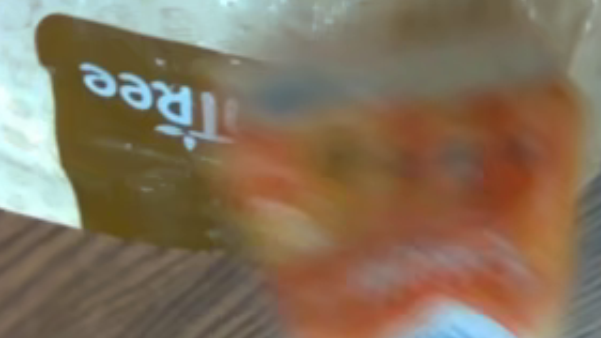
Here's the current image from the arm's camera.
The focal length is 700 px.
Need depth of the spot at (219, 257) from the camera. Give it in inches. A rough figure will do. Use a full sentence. The distance between the lens and the spot at (219, 257) is 7 in.
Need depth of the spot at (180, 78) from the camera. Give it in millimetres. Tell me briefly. The spot at (180, 78) is at a depth of 122 mm.
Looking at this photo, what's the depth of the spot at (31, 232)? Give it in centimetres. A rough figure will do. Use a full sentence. From the lens, the spot at (31, 232) is about 19 cm away.
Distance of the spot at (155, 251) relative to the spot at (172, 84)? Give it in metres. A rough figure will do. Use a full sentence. The actual distance between the spot at (172, 84) and the spot at (155, 251) is close to 0.07 m.
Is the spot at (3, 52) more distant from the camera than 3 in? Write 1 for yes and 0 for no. 1
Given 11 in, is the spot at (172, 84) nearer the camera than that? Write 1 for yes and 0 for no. 1
